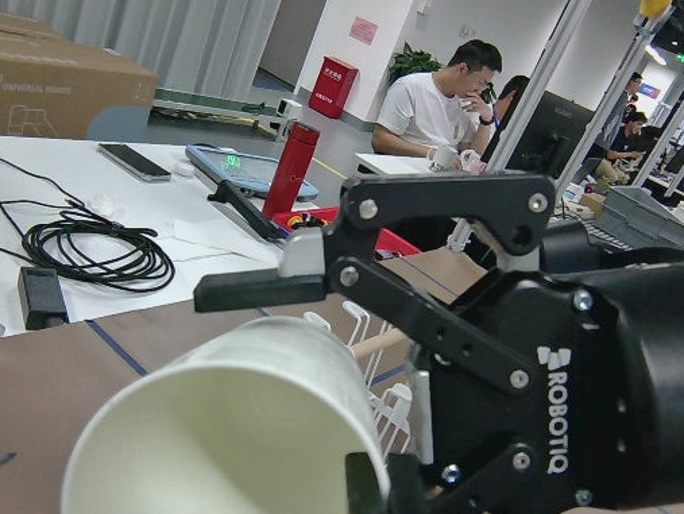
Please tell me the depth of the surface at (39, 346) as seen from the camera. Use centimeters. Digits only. 65
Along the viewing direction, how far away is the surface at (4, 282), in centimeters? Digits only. 85
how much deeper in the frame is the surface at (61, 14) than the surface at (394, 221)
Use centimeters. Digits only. 336
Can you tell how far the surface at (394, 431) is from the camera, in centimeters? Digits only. 73
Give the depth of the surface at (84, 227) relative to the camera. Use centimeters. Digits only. 104
